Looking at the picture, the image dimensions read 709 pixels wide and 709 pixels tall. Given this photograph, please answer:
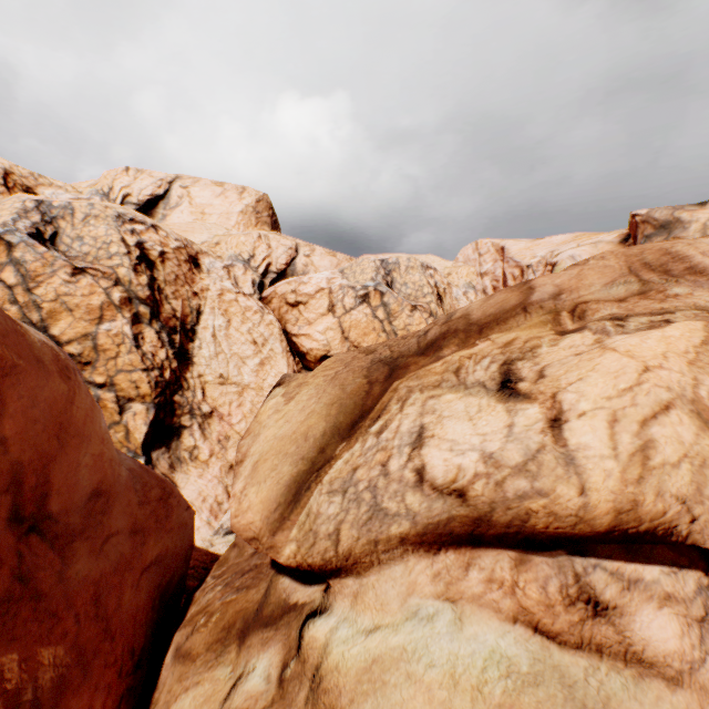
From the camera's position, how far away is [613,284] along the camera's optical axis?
754 centimetres

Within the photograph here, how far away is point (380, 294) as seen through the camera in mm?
36438

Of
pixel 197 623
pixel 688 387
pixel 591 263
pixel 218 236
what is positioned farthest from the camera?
pixel 218 236

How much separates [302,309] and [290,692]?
108ft

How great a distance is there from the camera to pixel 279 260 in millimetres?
38125

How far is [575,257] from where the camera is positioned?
122ft

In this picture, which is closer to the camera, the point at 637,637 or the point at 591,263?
the point at 637,637

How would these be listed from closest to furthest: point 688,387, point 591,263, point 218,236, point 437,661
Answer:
point 688,387 < point 437,661 < point 591,263 < point 218,236

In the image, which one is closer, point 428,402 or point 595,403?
point 595,403

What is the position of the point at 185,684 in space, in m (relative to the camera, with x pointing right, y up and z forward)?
(-2.68, -5.23, 5.62)

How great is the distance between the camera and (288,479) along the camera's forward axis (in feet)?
17.9

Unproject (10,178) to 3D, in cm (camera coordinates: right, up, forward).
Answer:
(-5185, 2647, 5344)

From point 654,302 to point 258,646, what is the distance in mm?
8613

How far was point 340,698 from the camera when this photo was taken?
13.8ft

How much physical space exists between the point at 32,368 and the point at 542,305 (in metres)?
8.95

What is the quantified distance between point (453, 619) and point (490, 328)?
211 inches

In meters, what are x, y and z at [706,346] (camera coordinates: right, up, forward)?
(3.84, 0.09, 3.87)

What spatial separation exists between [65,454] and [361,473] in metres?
4.68

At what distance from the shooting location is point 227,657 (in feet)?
18.9

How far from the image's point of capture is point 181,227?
128 ft

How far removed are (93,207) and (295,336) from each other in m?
18.1

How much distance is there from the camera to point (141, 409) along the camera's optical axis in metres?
23.2
